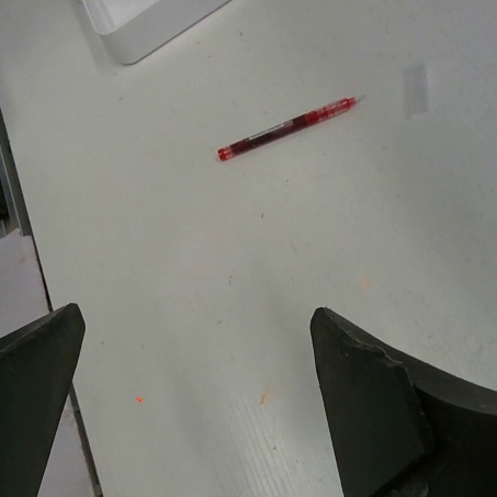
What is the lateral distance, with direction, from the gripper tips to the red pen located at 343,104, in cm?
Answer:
right 10.7 cm
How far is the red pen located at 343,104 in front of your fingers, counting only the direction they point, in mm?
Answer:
approximately 233 mm
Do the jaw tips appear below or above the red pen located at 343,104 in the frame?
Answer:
below
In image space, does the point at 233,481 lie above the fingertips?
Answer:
no
